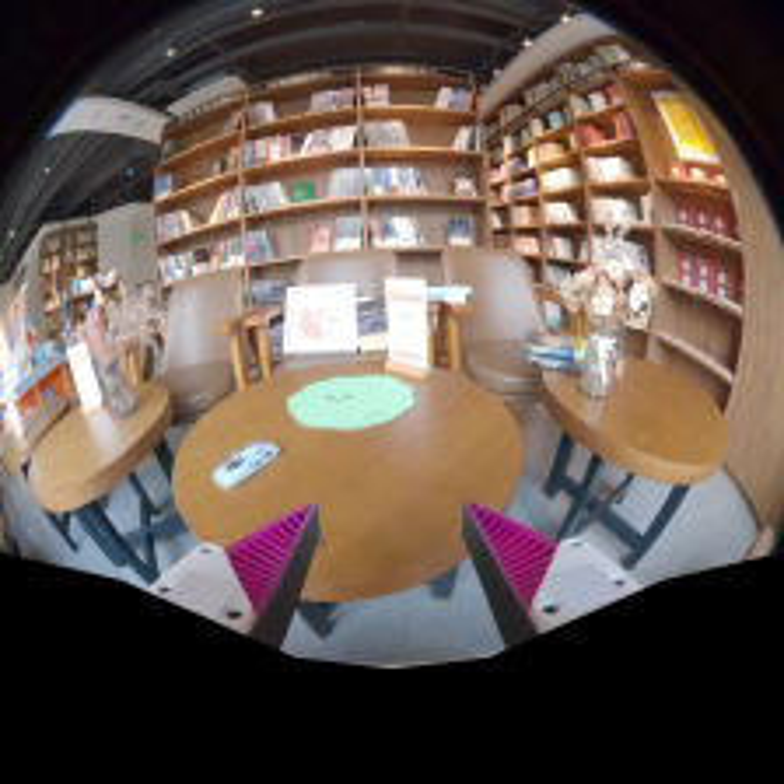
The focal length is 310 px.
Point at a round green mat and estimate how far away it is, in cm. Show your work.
Pixel: (351, 404)
Edges: (288, 402), (414, 402)
Size in pixels = 414 − 288 = 126 px
Actual size ≈ 25.2 cm
Depth = focal length × actual size / size in pixels = 310 × 25.2 / 126 = 62.0 cm
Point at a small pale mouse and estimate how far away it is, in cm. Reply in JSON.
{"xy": [246, 460], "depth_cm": 40.4}
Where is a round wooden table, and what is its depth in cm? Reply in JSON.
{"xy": [386, 484], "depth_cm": 38.5}
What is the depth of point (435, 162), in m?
1.882
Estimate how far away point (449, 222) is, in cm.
200.7
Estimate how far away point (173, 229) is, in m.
1.659
